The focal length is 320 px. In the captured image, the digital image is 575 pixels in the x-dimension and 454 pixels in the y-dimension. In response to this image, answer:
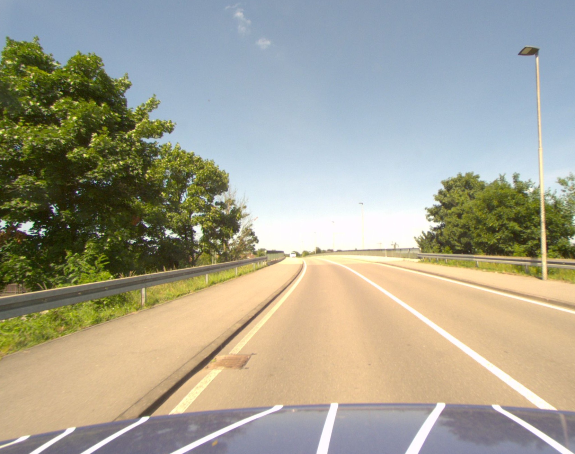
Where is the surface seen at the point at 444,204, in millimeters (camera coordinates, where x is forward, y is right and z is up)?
(25034, 13431, 1929)

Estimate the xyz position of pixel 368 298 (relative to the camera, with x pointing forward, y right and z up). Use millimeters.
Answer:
(9188, 2526, -2185)

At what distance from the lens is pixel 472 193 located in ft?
78.6

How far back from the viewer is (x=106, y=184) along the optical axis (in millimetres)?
12184

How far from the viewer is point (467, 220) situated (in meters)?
19.1

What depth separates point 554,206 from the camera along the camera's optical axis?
15849mm

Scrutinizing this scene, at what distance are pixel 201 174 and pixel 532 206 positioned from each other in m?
19.9

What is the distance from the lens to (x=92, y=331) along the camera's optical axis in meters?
6.24

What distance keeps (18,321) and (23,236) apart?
914 cm

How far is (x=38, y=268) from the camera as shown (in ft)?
44.6

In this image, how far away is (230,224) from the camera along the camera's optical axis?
23.2 metres

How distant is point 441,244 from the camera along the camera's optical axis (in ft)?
83.8

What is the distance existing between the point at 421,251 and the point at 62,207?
25.4 metres

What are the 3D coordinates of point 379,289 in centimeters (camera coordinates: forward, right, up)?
(1108, 343, -229)

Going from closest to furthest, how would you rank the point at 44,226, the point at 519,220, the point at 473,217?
the point at 44,226 → the point at 519,220 → the point at 473,217

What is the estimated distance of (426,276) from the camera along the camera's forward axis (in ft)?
48.0

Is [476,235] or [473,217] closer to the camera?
[476,235]

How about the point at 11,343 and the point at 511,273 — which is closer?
the point at 11,343

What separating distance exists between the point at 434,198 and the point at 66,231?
2472 centimetres

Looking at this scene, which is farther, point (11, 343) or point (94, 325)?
point (94, 325)

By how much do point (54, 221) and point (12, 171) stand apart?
6.59 ft

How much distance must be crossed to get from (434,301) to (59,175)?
1315 cm

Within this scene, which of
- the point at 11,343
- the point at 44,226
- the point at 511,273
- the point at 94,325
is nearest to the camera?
the point at 11,343
